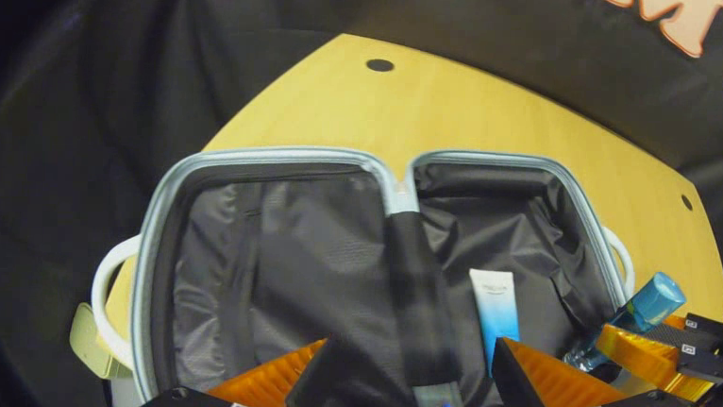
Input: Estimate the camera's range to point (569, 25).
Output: 15.0 in
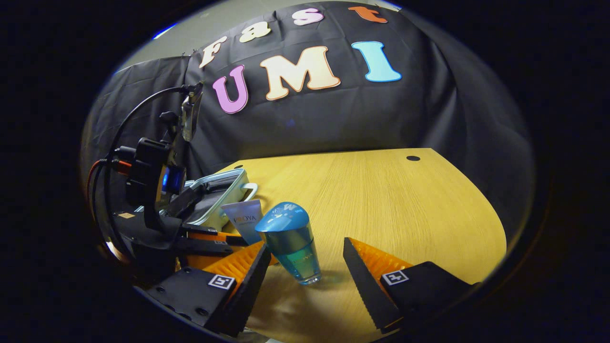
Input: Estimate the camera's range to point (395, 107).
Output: 21.2 in
